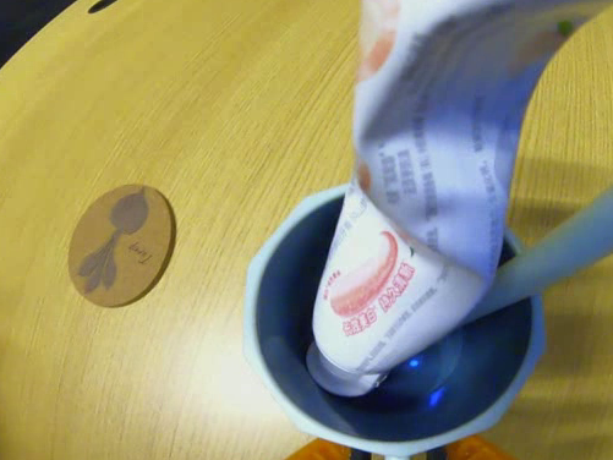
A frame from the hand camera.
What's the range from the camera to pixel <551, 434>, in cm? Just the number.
13.7
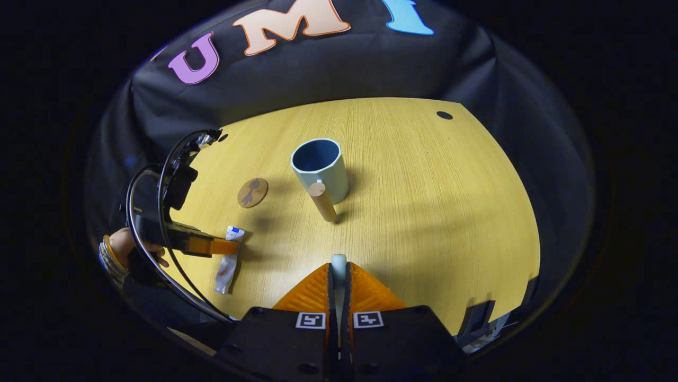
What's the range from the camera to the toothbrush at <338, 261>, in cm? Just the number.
13.2
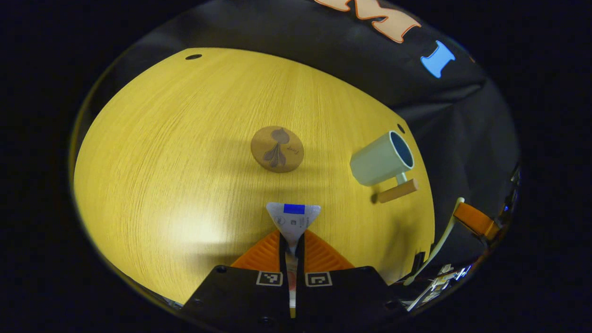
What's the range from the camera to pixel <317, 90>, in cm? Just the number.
36.4
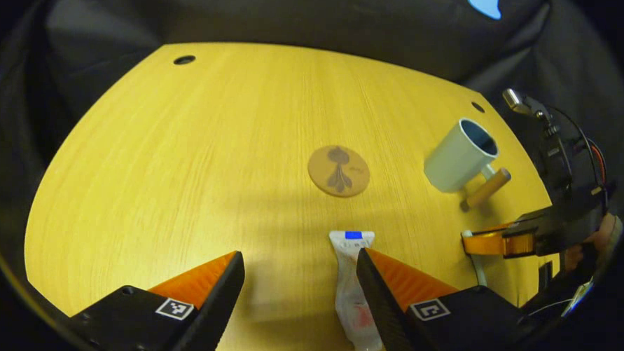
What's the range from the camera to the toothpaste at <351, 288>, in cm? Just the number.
17.6
